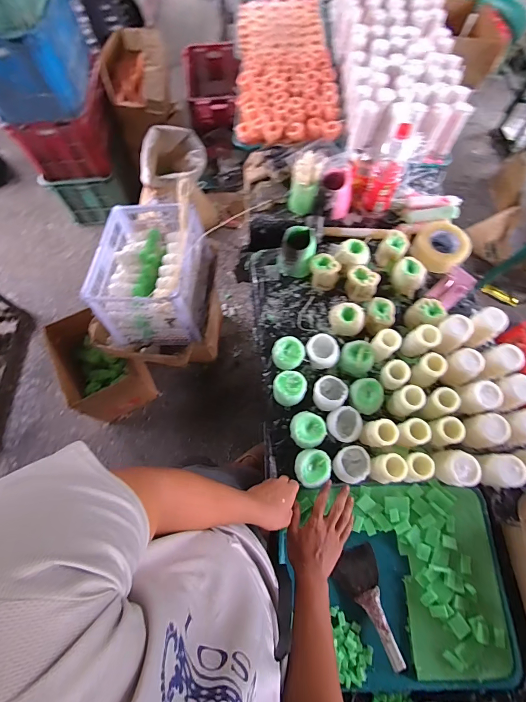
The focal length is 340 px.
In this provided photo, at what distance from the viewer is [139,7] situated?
2050 millimetres

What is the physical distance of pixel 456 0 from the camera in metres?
1.361

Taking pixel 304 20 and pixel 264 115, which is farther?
pixel 304 20

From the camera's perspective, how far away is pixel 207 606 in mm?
362

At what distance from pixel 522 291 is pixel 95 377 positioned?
1898 mm

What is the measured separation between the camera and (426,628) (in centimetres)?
65.6

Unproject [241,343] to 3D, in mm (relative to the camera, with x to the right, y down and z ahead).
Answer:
(-93, -33, 1518)

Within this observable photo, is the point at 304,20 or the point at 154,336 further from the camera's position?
the point at 304,20

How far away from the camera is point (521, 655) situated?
2.153 ft

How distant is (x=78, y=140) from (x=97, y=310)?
894 millimetres

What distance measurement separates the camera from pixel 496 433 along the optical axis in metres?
0.710

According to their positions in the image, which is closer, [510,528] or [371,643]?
[371,643]

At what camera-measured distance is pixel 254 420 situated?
1.459 metres

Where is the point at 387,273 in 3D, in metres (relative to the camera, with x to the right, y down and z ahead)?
(0.335, -0.207, 0.926)

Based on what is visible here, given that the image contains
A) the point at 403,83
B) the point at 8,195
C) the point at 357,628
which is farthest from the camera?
the point at 8,195

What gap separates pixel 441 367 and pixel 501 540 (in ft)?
1.259

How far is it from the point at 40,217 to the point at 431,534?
217.2 centimetres

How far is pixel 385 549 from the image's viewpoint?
704mm

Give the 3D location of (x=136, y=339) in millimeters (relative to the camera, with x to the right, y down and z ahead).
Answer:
(-424, -38, 1159)

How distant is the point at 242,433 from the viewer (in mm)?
1455

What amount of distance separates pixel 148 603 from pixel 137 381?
118.2 cm

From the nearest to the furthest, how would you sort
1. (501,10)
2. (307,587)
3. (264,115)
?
1. (307,587)
2. (264,115)
3. (501,10)

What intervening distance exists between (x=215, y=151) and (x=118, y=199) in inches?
22.07
